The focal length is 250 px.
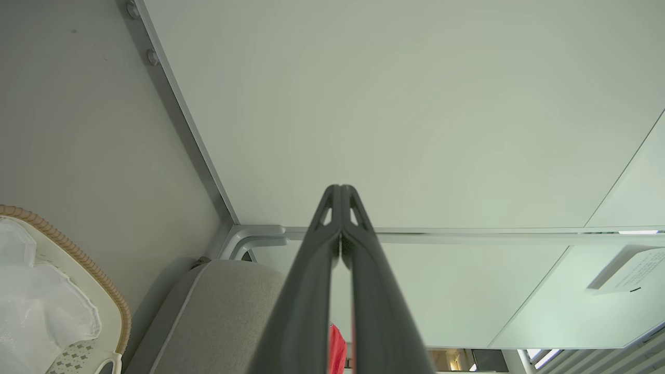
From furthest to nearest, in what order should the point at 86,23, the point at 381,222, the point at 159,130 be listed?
the point at 381,222 > the point at 159,130 > the point at 86,23

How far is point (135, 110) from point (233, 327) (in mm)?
579

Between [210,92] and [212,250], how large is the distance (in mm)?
545

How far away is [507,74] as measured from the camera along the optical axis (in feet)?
1.78

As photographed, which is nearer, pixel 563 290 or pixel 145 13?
pixel 145 13

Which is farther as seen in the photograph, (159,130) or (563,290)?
(563,290)

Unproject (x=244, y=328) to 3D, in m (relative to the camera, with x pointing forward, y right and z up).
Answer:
(0.580, -0.208, -0.308)

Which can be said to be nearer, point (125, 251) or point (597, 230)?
point (125, 251)

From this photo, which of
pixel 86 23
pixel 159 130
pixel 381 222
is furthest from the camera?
pixel 381 222

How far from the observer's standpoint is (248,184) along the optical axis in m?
0.79

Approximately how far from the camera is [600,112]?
0.56m

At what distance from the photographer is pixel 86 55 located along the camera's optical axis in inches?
18.90

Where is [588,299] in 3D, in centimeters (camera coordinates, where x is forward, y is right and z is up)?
(97.2, 104.6, -42.4)

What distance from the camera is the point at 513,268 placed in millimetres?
893

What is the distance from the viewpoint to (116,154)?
1.791 ft

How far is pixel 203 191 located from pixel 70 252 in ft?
1.86

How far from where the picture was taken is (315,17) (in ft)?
1.71

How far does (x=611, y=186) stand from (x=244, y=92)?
3.405ft

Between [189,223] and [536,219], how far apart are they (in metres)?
1.09

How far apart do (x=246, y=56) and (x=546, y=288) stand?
1.29m

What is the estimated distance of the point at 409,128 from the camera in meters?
0.65

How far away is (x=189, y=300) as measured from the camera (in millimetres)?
648

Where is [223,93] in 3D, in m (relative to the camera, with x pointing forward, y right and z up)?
(0.623, -0.275, 0.260)
